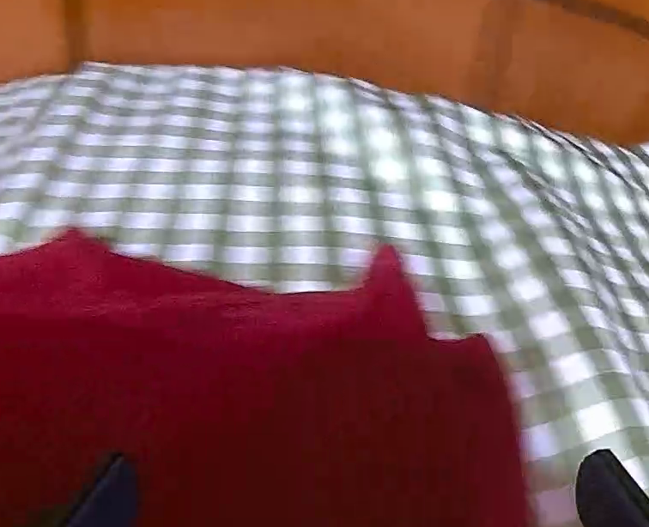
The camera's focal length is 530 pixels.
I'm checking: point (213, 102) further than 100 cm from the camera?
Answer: No
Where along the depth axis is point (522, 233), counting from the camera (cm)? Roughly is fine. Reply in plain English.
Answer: Somewhere near 29 cm.
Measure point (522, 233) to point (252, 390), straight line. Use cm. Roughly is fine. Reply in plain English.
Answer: 18 cm
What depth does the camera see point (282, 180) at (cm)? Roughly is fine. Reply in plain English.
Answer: That's 32 cm.
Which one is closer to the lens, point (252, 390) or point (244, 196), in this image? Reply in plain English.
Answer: Point (252, 390) sits closer.
